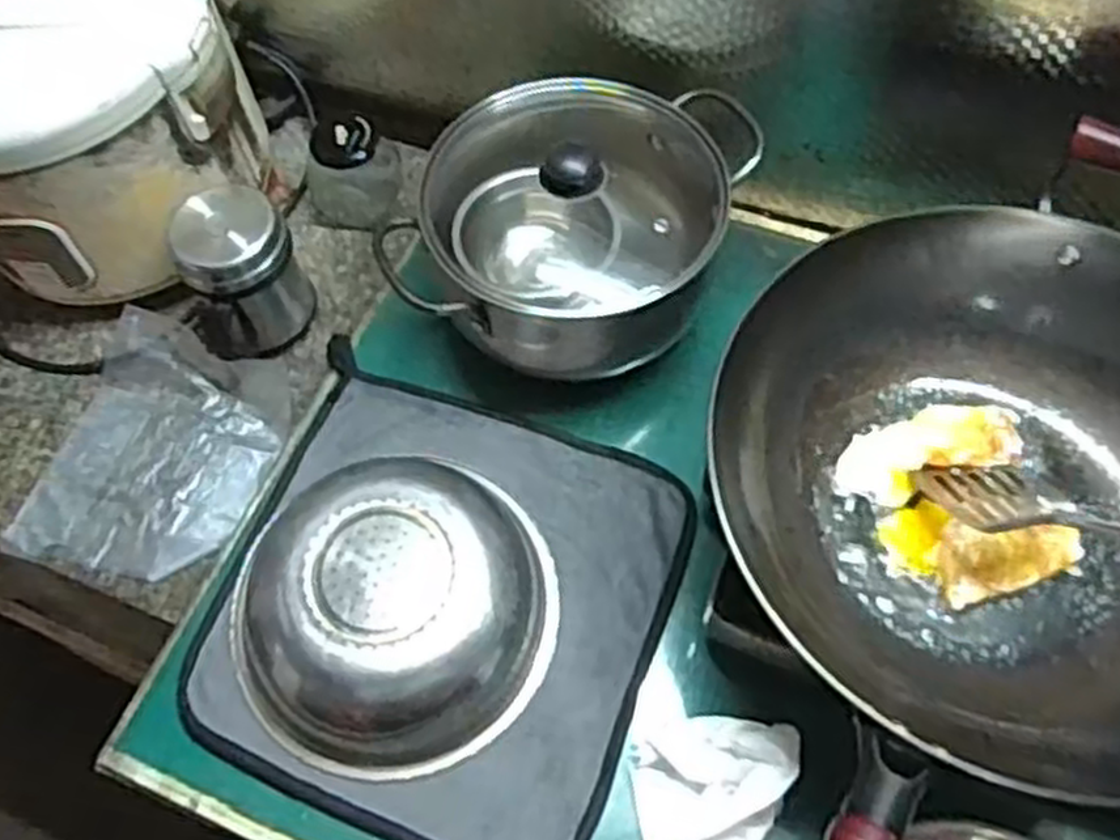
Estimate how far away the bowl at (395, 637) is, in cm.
63.5
